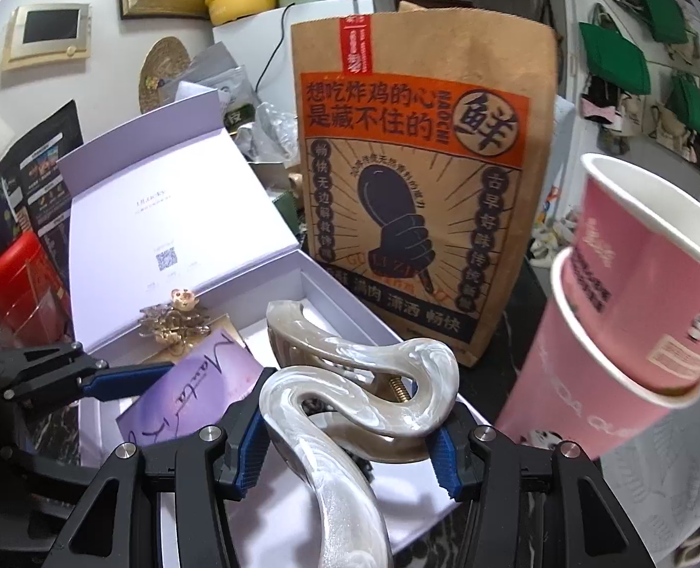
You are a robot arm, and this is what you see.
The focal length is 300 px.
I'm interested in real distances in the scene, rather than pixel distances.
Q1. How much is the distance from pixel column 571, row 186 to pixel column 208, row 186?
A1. About 193.7 cm apart.

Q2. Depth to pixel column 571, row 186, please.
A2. About 140.7 cm.

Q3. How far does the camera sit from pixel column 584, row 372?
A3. Approximately 7.3 cm.

